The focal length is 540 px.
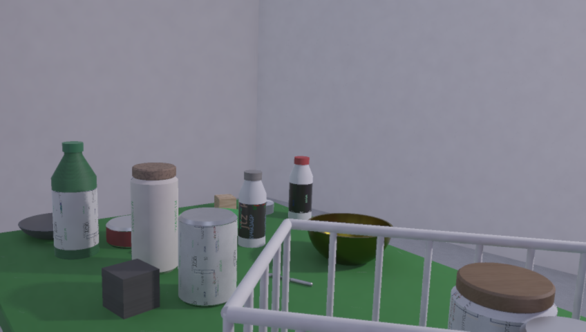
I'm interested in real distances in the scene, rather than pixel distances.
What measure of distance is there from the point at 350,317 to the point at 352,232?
168mm

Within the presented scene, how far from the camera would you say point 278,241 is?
18.94 inches

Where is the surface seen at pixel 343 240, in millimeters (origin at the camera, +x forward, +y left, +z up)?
(779, -73, -108)

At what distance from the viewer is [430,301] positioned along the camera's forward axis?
70.4cm

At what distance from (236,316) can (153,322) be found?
32.1cm

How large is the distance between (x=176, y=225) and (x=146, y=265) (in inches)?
4.49

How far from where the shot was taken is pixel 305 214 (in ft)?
3.470

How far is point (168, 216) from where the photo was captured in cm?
75.0

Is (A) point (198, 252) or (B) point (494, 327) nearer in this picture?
(B) point (494, 327)

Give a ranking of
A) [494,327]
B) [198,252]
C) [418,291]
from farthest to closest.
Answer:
[418,291] → [198,252] → [494,327]

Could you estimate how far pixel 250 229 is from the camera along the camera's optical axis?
0.884 m

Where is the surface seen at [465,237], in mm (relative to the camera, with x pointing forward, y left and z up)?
(516, -165, -68)

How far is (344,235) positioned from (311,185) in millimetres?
182

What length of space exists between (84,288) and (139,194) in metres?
0.142

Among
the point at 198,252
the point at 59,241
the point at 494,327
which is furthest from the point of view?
the point at 59,241

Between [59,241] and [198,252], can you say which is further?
[59,241]

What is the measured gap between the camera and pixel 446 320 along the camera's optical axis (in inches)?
25.67

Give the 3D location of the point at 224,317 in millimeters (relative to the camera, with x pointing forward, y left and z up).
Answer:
(343, 43, -97)

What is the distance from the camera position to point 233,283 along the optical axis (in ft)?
2.237

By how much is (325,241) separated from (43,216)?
1.686ft

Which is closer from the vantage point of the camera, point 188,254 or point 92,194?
point 188,254

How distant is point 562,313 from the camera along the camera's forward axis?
0.682 m

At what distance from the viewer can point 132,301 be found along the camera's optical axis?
2.074 ft
